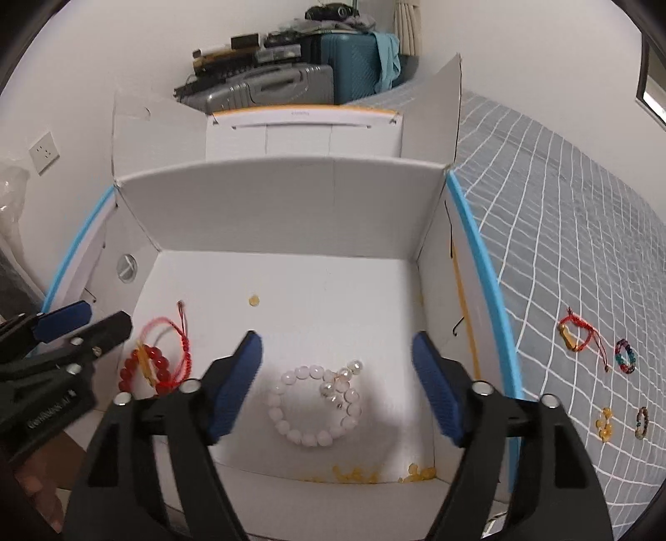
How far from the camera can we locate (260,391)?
19.2 cm

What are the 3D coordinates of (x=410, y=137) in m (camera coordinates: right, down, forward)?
(0.101, -0.189, 0.321)

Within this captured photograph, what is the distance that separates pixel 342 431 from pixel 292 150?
1.310 ft

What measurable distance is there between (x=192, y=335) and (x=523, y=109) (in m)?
1.23

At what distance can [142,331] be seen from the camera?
21.7cm

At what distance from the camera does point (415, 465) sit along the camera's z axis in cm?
15.6

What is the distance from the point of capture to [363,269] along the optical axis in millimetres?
268

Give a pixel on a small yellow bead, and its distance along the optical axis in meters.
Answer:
[254,301], 0.241 meters

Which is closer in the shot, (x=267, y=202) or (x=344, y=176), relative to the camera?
(x=344, y=176)

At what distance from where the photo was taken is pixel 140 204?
213mm

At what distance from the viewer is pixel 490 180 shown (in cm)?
44.0

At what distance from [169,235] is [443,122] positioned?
0.32 metres

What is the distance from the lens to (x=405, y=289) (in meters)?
0.25

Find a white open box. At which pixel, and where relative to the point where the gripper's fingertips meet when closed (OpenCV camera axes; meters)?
[283,200], offset (-0.051, -0.099, 0.089)

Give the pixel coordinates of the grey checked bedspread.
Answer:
(583, 250)

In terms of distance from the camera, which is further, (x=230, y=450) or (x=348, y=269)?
(x=348, y=269)

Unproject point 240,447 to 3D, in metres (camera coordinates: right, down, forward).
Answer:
(-0.082, 0.146, 0.163)

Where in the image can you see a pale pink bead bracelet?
(316, 406)

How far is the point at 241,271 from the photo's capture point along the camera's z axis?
264 millimetres

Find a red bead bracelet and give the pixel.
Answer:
(144, 368)

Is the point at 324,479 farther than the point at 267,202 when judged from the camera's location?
No

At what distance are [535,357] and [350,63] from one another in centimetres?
90.1
